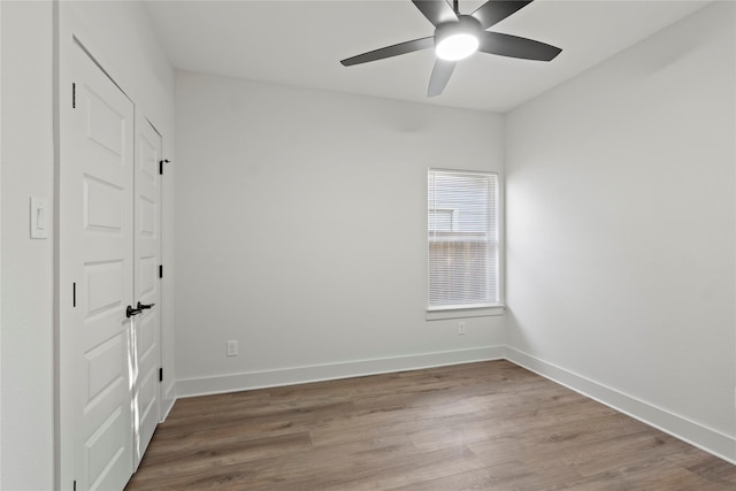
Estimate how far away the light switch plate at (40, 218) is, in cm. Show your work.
Endpoints: (39, 197), (39, 239)
Actual span ≈ 13.6 cm
Span in pixels = 239 - 197 = 42 px
Focal length ≈ 340 px
Depth = focal length · actual span / span in pixels = 340 · 13.6 / 42 = 110.1 cm
